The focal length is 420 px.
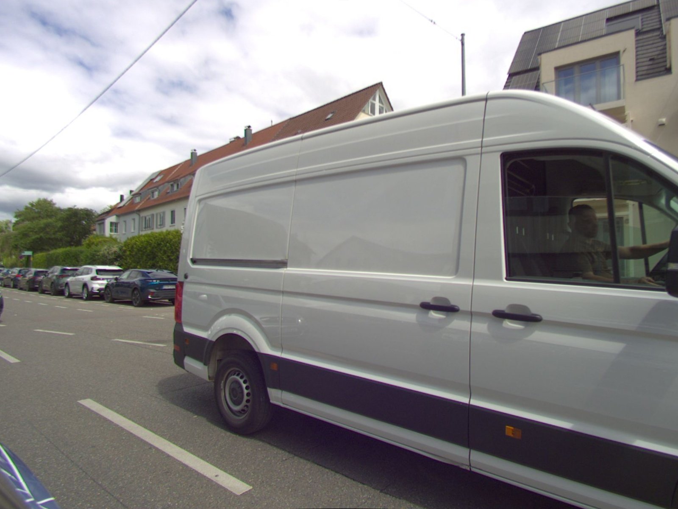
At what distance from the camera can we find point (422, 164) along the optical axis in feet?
8.85

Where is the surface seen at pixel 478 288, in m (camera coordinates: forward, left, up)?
(2.32, -0.77, -0.18)

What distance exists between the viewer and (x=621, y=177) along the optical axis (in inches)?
78.3

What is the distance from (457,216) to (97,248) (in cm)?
3231

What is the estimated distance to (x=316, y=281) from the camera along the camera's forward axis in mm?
3109

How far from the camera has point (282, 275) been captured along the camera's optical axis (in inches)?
132

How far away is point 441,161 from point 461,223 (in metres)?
0.42

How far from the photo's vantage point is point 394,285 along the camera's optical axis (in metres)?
2.68

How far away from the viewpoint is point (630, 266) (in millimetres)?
1758

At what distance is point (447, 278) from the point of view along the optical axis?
248 cm

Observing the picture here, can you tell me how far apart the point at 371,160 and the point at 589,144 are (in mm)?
1349

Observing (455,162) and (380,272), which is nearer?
(455,162)

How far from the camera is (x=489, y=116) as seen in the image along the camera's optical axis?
8.10 ft

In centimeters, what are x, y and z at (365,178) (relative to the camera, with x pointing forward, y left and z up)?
(299, -19, 52)

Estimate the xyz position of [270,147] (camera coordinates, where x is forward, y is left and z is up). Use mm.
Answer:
(3750, 608, 922)

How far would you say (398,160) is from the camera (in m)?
2.81

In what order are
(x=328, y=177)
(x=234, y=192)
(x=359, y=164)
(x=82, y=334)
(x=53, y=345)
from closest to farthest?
(x=359, y=164) → (x=328, y=177) → (x=234, y=192) → (x=53, y=345) → (x=82, y=334)

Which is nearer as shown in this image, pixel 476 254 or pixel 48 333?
pixel 476 254

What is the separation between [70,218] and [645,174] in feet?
181

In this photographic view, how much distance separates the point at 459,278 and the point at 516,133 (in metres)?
0.85

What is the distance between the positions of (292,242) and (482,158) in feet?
5.17

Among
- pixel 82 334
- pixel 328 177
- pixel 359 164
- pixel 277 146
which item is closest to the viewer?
pixel 359 164

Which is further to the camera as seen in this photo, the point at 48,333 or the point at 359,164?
the point at 48,333
